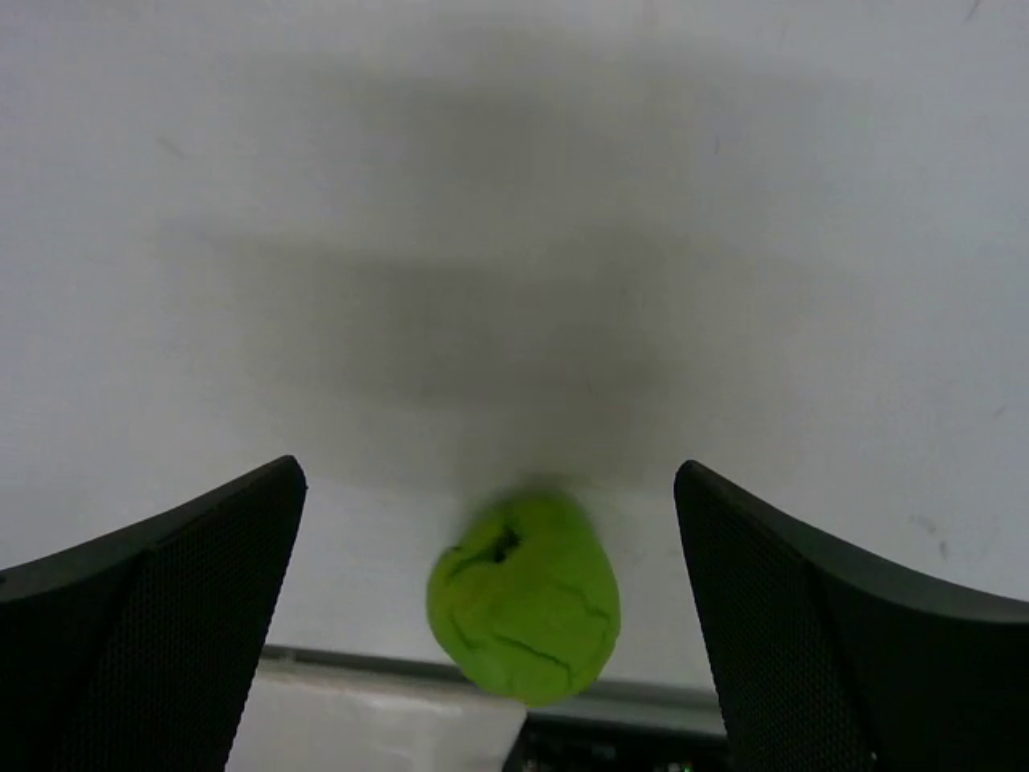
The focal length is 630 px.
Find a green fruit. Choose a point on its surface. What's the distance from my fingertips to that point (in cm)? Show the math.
Where the fingertips would meet: pixel (488, 466), depth ≈ 14.9 cm
Green fruit: pixel (523, 595), depth ≈ 20.6 cm
Ahead = object depth - fingertip depth = 20.6 - 14.9 = 5.7 cm
Right of the fingertips ≈ 0.9 cm
Down from the fingertips ≈ 4.9 cm
Straight-line distance = √(ahead² + right² + down²) = √(5.7² + 0.9² + 4.9²) = 7.6 cm
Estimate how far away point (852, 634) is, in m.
0.071
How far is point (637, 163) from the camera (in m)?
0.168
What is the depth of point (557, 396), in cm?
21.8
